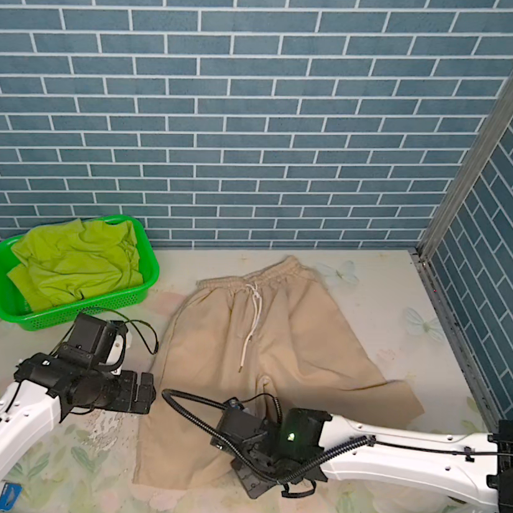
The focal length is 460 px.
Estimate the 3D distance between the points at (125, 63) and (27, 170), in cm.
36.4
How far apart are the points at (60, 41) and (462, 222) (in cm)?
100.5
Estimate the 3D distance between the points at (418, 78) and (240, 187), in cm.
43.1
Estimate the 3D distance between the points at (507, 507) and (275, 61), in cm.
82.0
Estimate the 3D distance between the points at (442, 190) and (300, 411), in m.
0.838
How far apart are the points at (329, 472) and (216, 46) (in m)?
0.770
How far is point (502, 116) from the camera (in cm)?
96.5
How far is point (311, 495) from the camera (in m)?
0.622
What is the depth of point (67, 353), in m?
0.644
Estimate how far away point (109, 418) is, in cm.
93.8
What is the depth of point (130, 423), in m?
0.929
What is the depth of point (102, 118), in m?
0.994
